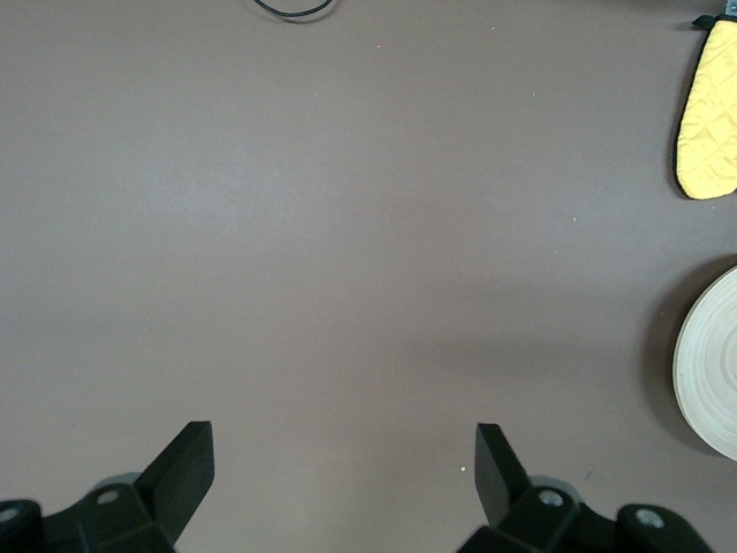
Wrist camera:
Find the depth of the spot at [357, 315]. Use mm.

634

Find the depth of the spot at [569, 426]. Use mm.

652

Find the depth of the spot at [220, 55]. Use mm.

599

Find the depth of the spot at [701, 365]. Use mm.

630

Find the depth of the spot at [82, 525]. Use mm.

95

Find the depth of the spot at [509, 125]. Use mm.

609

